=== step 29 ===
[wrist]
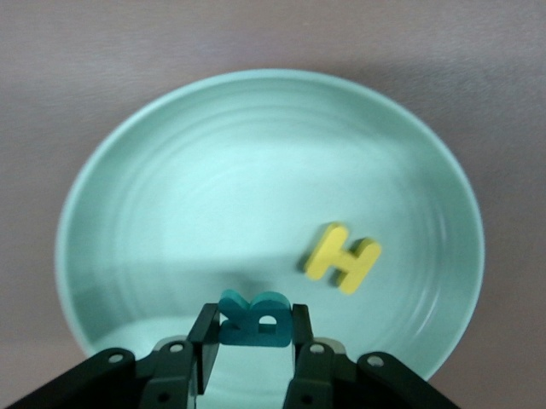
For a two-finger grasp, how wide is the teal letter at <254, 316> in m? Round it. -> Roughly 0.03 m
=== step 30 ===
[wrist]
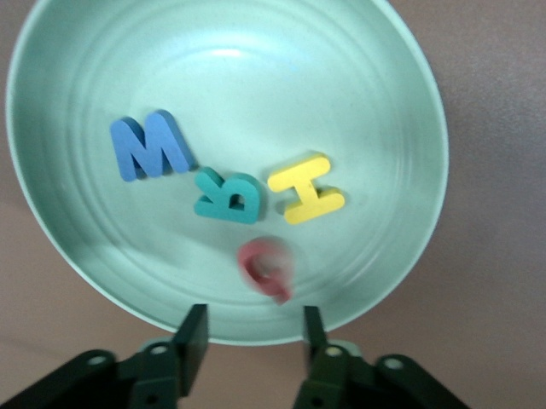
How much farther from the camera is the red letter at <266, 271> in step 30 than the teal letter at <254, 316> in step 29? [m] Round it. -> 0.05 m
